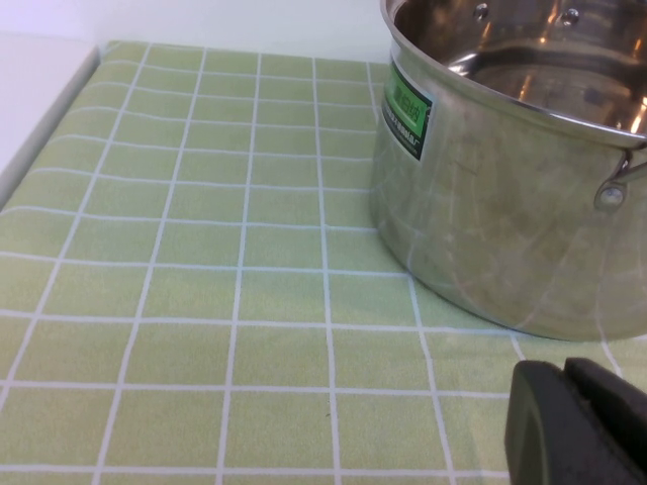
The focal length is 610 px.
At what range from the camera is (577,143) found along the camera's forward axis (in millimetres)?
246

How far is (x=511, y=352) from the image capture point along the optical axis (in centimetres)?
34.2

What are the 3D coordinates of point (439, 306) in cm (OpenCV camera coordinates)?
(7.1, 3.4, 36.5)

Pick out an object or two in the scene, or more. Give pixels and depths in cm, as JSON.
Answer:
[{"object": "pot", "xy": [517, 172], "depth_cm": 27.5}]

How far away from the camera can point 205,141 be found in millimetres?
485

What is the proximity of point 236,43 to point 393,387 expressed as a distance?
430 millimetres

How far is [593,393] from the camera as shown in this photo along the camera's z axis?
0.096 metres

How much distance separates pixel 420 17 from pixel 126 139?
238mm

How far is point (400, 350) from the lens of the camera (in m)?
0.336

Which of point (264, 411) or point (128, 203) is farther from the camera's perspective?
point (128, 203)

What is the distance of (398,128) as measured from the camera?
0.335m

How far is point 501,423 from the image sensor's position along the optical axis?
0.305m

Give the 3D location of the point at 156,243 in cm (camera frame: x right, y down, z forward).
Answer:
(-10.4, -0.5, 38.7)

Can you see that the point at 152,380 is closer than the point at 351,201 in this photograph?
Yes

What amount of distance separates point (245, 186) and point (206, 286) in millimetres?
108

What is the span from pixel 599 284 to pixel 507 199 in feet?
0.221

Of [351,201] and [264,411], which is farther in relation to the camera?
[351,201]

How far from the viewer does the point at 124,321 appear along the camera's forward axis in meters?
0.335
